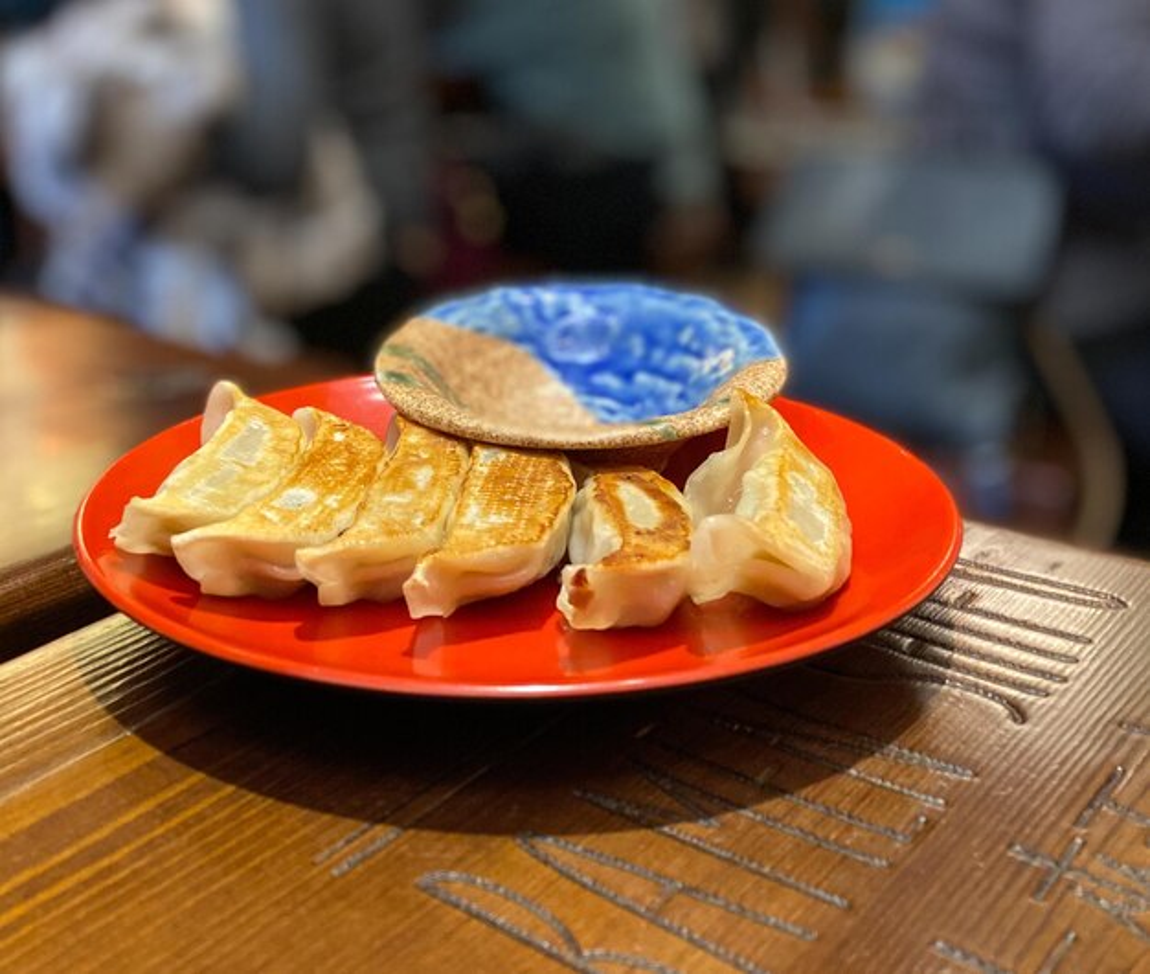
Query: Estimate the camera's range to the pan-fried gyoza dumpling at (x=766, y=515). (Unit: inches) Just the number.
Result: 17.7
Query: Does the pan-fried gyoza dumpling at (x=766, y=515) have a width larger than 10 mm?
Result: Yep
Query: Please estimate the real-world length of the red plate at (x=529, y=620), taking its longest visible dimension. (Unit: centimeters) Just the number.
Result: 18.8
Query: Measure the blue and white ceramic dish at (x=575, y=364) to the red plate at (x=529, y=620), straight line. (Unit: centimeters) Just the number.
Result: 14.2
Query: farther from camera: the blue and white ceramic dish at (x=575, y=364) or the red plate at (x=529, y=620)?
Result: blue and white ceramic dish
